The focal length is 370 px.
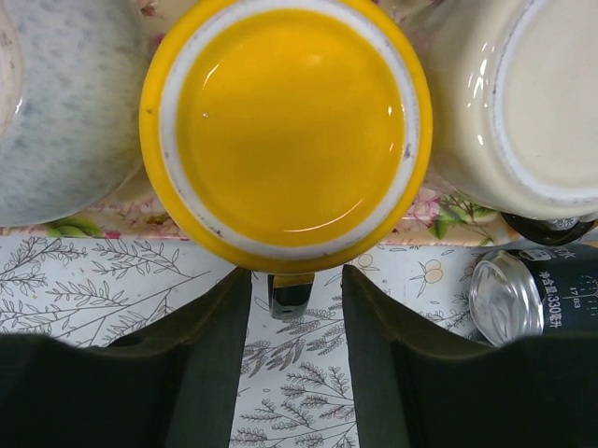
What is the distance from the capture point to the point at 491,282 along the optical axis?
18.8 centimetres

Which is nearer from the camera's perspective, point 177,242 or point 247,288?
point 247,288

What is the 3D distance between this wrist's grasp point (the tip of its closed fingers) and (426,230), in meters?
0.09

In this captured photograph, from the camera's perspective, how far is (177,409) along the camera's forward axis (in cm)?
5.9

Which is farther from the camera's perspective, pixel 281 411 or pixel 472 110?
pixel 281 411

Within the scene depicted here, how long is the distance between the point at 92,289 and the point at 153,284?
0.03 meters

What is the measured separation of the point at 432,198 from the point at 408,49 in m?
0.12

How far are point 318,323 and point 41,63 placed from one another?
0.18 metres

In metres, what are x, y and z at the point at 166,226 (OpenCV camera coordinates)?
(-0.065, -0.001, 0.181)

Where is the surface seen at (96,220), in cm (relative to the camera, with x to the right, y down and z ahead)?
(-9.9, -0.4, 17.9)

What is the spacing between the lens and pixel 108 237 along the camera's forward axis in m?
0.17

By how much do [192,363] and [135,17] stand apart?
10.9 cm

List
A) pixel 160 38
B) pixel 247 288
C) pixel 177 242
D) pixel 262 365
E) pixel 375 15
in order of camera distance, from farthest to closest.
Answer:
pixel 262 365 → pixel 177 242 → pixel 160 38 → pixel 247 288 → pixel 375 15

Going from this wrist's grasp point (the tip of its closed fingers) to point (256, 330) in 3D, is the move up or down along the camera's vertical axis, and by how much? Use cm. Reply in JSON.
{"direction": "down", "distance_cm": 4.1}

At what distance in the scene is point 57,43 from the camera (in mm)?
91

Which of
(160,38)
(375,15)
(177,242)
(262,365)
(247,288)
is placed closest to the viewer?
(375,15)

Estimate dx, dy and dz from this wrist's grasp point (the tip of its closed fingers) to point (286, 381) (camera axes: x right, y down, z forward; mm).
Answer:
(-7, 75, 76)

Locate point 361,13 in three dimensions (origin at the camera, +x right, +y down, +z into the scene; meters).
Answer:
(0.016, -0.054, 0.092)

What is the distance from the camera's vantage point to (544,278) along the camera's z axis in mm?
172

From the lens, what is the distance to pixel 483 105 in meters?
0.10

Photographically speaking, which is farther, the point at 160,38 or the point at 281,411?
the point at 281,411

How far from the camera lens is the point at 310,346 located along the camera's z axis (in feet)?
0.72

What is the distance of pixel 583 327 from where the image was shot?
0.558ft

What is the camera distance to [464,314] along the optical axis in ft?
0.75

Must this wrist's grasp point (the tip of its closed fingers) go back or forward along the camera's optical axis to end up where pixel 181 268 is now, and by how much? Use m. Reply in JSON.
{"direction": "forward", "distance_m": 0.050}

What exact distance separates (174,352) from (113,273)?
5.97 inches

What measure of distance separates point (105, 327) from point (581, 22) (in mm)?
240
